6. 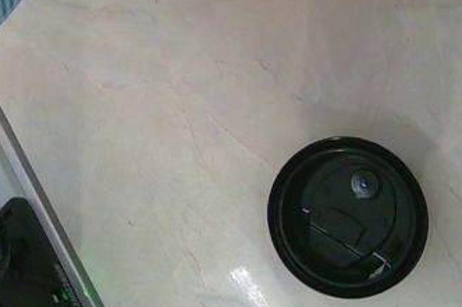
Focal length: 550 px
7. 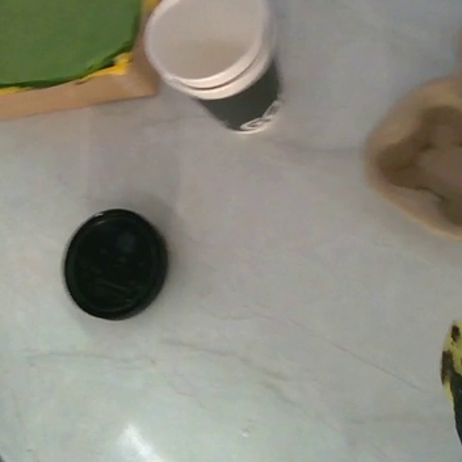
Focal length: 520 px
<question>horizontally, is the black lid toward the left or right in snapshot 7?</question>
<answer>Left.</answer>
